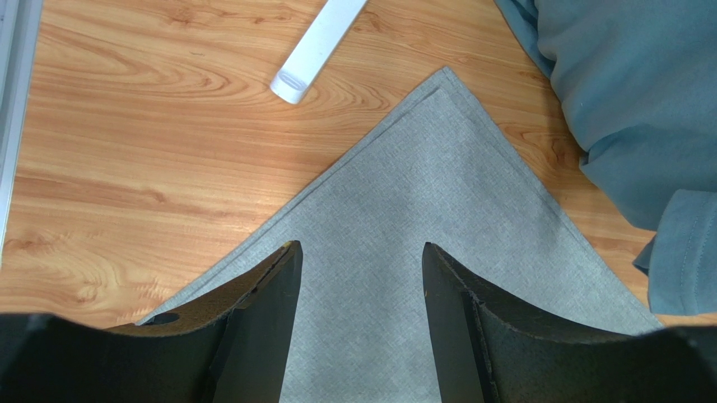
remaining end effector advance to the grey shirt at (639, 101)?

around 15.8 cm

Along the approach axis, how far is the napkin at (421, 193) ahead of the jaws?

around 16.9 cm

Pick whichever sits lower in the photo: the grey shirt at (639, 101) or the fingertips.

the fingertips

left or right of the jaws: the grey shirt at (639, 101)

right

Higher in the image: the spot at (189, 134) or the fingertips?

the spot at (189, 134)

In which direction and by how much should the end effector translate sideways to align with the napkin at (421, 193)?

right by 5.9 cm

